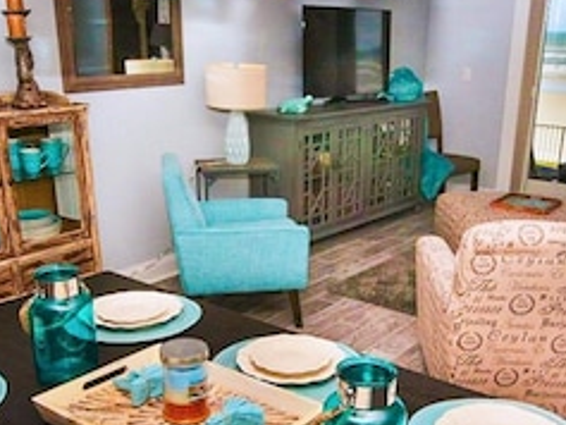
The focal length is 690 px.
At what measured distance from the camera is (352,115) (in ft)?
16.0

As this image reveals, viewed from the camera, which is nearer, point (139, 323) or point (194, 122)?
point (139, 323)

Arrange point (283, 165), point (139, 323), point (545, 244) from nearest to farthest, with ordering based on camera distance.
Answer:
point (139, 323) → point (545, 244) → point (283, 165)

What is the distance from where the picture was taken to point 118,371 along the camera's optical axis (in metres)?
1.41

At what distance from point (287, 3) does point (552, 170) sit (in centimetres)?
279

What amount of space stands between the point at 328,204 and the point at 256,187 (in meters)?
0.51

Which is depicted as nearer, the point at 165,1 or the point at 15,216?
the point at 15,216

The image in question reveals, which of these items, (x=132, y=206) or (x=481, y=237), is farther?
(x=132, y=206)

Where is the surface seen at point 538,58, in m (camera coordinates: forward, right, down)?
(5.78, 2.14, -1.27)

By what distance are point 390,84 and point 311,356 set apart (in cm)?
449

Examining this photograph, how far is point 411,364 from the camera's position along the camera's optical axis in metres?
3.08

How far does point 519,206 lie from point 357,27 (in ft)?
6.44

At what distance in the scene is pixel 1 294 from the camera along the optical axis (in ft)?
9.72

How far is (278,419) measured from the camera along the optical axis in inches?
48.1

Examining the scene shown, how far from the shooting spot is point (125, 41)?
3970 mm

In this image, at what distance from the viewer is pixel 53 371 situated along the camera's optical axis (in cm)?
144

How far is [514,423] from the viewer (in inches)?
47.8

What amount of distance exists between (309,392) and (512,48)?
513cm

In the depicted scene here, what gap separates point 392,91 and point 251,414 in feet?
15.5

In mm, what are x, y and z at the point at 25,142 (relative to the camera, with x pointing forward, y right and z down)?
(3035, -1091, -288)

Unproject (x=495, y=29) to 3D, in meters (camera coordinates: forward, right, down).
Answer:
(5.90, 1.81, -1.52)

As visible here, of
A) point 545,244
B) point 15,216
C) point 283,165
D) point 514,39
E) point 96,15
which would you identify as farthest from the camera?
point 514,39

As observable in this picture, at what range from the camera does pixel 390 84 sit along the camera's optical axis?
5.68m
